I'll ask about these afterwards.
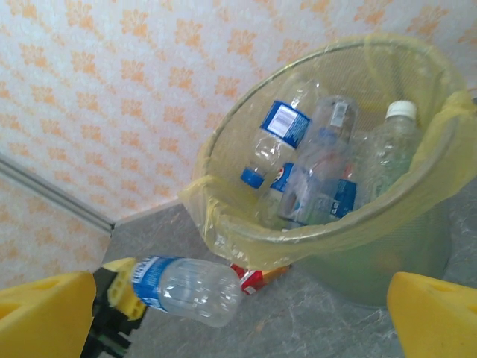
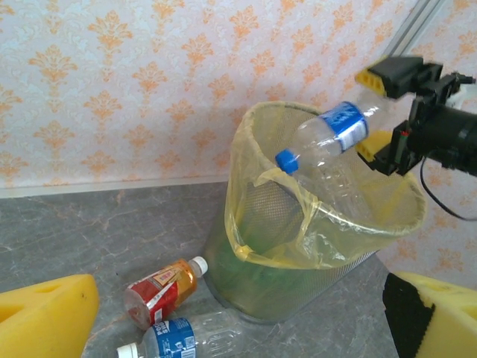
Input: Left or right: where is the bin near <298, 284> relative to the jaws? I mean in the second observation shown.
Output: Pretty sure it's right.
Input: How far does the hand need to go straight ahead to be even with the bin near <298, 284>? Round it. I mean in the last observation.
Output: 22 centimetres in the pointing direction.
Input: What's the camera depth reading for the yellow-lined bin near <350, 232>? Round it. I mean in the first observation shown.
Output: The depth is 22 centimetres.
